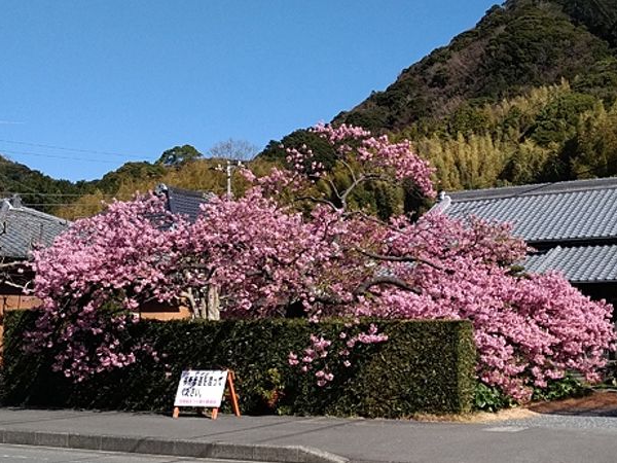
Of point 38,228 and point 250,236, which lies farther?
point 38,228

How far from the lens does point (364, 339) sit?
14657 mm

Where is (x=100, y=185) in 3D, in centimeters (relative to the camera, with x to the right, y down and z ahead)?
(-1473, -324, 6300)

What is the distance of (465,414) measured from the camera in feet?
46.2

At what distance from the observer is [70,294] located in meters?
17.3

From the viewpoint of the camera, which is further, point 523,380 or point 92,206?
point 92,206

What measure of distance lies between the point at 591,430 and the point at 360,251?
5.44 metres

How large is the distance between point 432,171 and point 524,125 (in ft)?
108

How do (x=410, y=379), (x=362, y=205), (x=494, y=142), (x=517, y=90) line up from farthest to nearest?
(x=517, y=90)
(x=494, y=142)
(x=362, y=205)
(x=410, y=379)

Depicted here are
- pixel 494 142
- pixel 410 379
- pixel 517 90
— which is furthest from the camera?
pixel 517 90

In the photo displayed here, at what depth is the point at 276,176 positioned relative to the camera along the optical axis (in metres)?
17.3

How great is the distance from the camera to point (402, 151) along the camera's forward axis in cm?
1756

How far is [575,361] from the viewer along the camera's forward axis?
1646 cm

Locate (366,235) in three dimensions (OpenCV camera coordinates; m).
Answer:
(1.15, 0.07, 17.62)

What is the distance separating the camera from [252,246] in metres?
15.5

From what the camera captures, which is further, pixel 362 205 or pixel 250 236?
pixel 362 205

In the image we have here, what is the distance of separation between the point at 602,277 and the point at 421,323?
31.1 ft

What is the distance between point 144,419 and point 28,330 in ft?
16.0

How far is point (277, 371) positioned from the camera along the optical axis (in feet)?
51.7

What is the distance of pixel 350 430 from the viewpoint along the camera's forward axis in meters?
13.2

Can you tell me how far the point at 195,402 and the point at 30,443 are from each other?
284 cm

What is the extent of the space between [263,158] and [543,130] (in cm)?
1820

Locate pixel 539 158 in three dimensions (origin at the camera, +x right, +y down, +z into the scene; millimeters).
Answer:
(10300, -3234, 39574)
